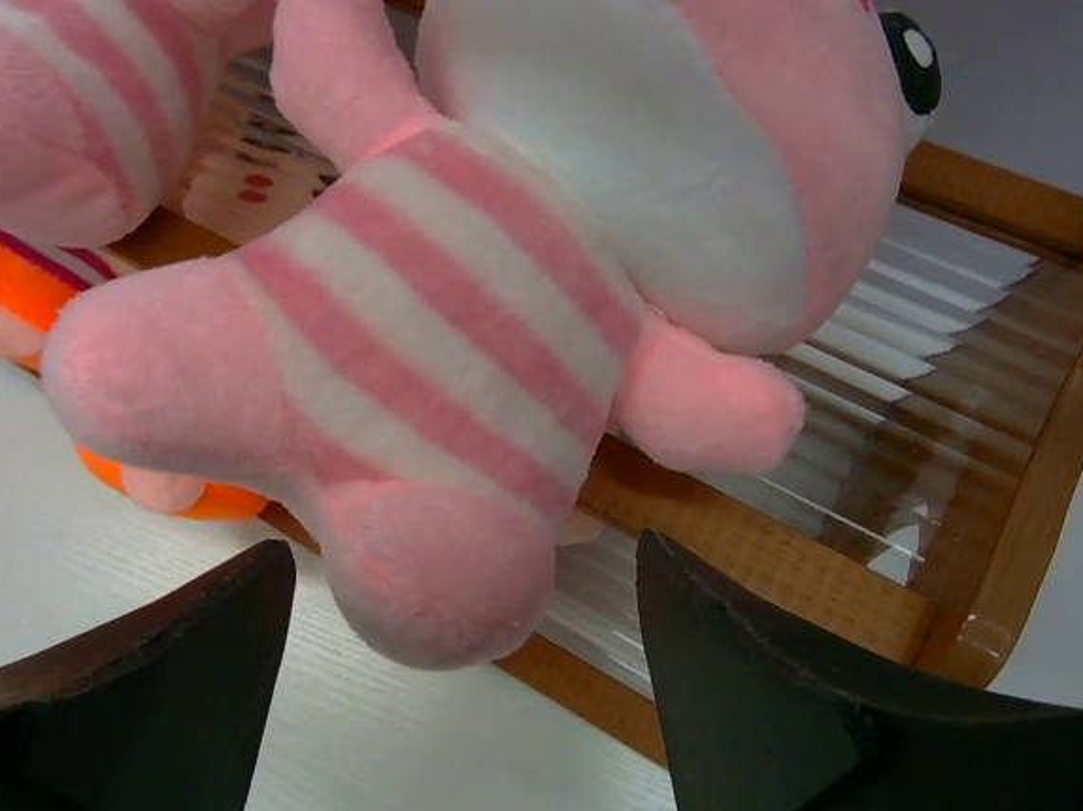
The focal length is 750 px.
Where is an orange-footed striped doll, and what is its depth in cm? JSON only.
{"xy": [0, 287], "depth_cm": 30.6}
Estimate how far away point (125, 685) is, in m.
0.082
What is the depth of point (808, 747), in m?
0.071
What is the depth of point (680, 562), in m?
0.124
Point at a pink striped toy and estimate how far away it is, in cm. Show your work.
Pixel: (617, 198)
Endpoints: (274, 82), (793, 436)
Size in the image = sqrt((793 - 274)^2 + (436 - 82)^2) = 628 px
Physical size: about 13.0 cm
Depth = focal length * physical size / size in the image = 750 * 13.0 / 628 = 15.5 cm
